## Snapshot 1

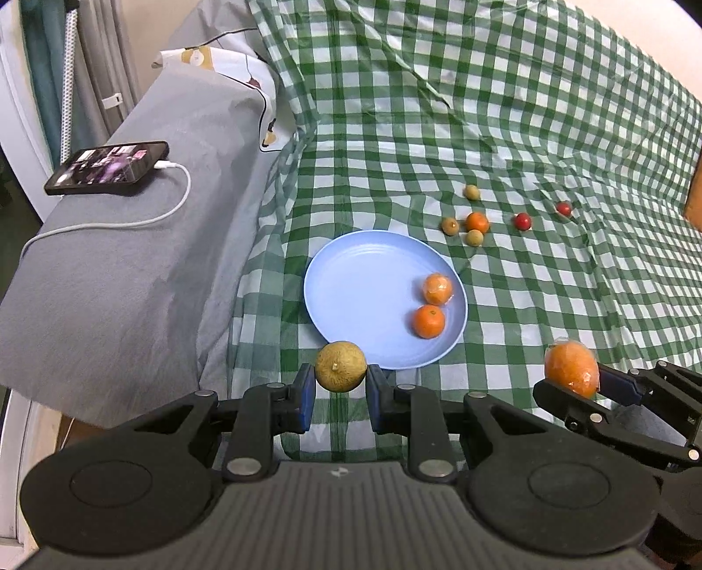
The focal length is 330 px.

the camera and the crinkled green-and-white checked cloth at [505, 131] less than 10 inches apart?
no
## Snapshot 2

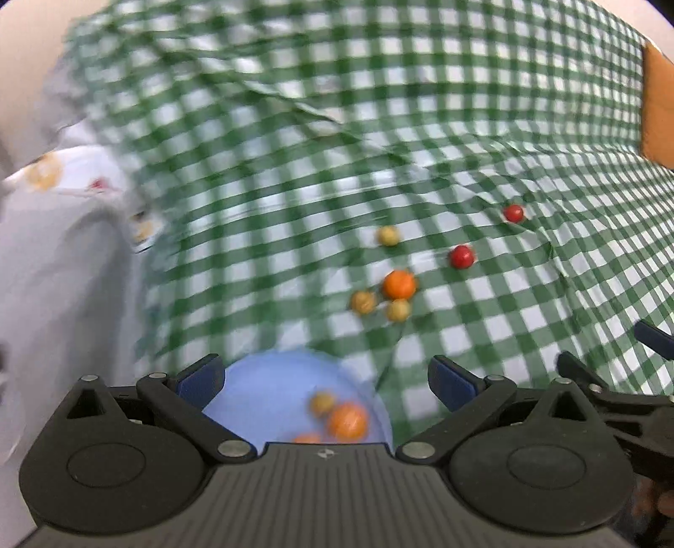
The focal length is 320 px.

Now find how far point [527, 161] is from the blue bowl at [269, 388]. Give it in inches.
roughly 23.4 inches
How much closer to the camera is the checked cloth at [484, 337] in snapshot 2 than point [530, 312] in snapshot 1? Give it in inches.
2.9 inches
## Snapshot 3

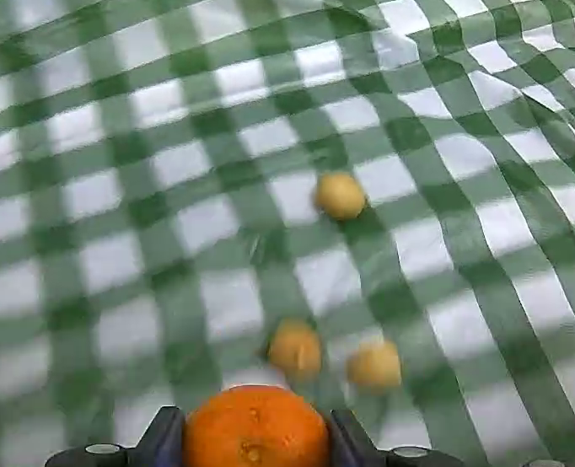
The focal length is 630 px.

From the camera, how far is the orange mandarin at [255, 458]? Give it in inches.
roughly 4.9 inches
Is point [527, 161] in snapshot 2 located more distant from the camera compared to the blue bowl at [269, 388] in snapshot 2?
yes
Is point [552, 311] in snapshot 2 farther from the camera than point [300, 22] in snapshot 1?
no
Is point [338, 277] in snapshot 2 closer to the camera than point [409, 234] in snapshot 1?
yes
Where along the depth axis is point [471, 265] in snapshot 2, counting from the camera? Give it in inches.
roughly 15.2 inches
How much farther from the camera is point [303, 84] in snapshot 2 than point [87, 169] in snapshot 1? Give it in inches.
7.1 inches
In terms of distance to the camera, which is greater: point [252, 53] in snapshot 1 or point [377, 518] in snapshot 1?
point [252, 53] in snapshot 1
